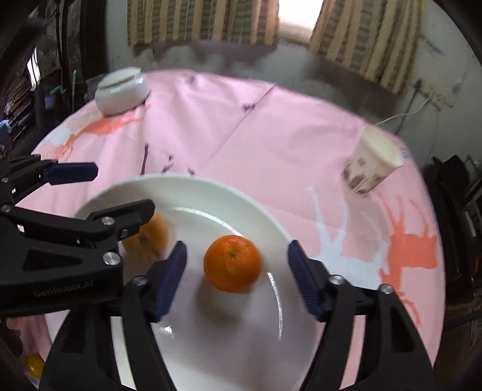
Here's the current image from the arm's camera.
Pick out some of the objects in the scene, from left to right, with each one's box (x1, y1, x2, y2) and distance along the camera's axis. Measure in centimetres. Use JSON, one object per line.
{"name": "white plate", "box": [76, 174, 321, 391], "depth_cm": 11.8}
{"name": "white ceramic jar", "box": [95, 67, 150, 116], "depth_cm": 28.2}
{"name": "paper cup", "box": [342, 126, 403, 195], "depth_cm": 17.0}

